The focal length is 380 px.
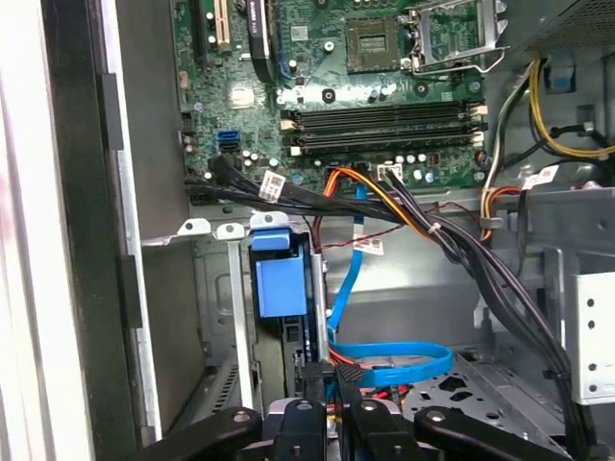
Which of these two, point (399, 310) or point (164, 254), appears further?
point (399, 310)

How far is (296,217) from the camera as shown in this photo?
26.2 cm

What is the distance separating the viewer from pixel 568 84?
0.316 m

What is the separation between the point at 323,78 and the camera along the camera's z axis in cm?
30.6

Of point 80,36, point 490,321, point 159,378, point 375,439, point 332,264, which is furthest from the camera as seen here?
point 332,264

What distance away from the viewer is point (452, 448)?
0.101m

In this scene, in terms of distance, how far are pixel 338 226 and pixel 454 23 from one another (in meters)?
0.188

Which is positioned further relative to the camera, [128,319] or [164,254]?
[164,254]

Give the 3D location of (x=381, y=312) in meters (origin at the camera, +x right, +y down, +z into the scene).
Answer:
(0.066, 0.068, 0.334)

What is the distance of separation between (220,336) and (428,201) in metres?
0.210

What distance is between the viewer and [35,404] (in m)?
0.158

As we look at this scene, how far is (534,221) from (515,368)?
0.396 ft

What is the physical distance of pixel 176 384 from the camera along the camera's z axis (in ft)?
0.804

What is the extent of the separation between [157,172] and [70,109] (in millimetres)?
88

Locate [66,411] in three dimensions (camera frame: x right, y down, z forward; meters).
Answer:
(-0.101, 0.075, 0.159)

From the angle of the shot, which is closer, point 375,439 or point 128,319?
point 375,439

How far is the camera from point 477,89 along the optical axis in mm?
305

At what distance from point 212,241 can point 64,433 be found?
7.22 inches

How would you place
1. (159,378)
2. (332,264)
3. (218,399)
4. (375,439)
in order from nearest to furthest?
(375,439) < (159,378) < (218,399) < (332,264)

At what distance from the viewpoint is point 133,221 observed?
161mm

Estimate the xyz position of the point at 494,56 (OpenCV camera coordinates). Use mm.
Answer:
(145, -137, 290)

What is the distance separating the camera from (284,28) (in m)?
0.303

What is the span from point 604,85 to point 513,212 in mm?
157
